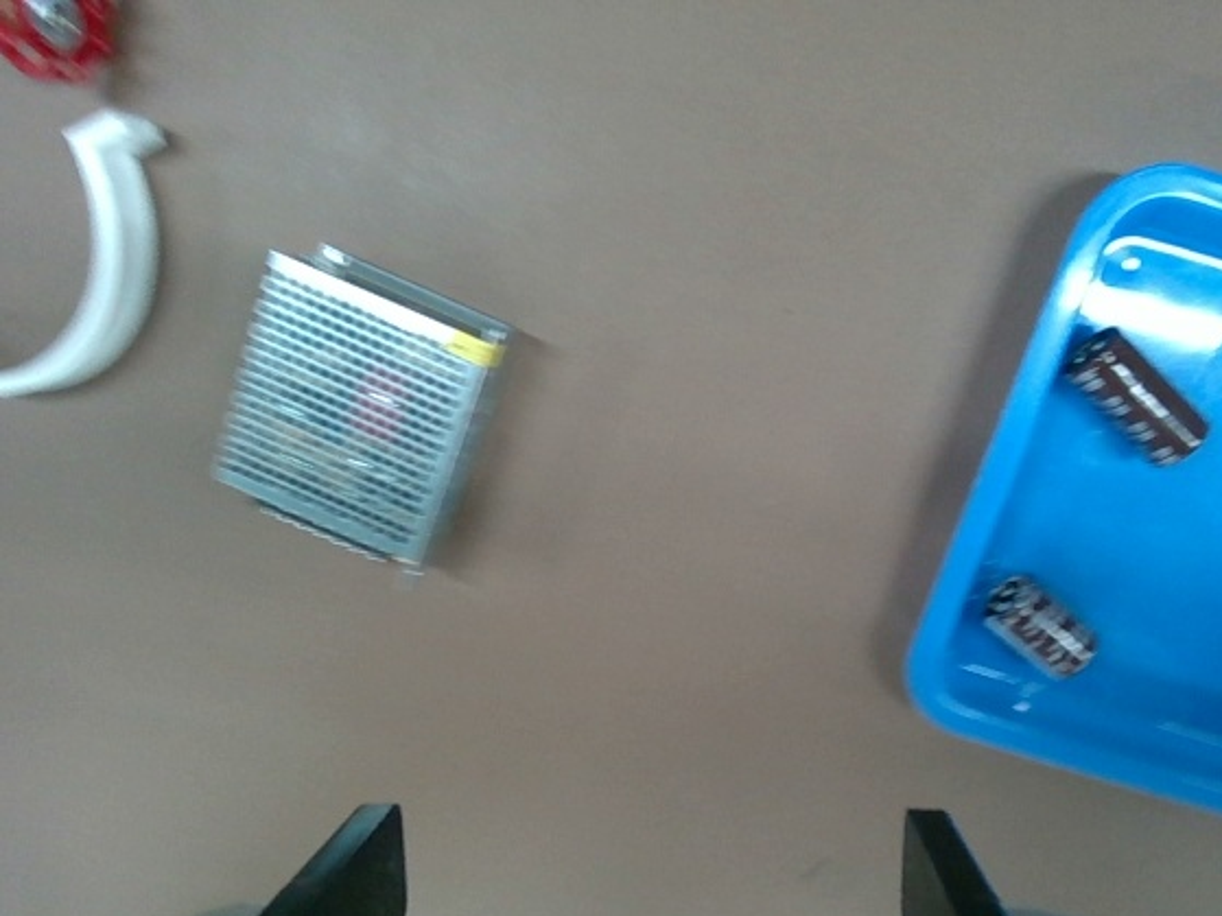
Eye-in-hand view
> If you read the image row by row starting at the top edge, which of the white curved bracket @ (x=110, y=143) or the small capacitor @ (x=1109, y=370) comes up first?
the white curved bracket
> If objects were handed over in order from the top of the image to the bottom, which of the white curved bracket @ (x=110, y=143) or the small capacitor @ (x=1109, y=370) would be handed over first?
the white curved bracket
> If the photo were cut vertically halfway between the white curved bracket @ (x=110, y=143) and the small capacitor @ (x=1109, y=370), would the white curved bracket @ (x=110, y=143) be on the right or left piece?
left
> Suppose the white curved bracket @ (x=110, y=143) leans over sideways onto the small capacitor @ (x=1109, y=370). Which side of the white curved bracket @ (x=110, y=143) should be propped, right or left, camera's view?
right
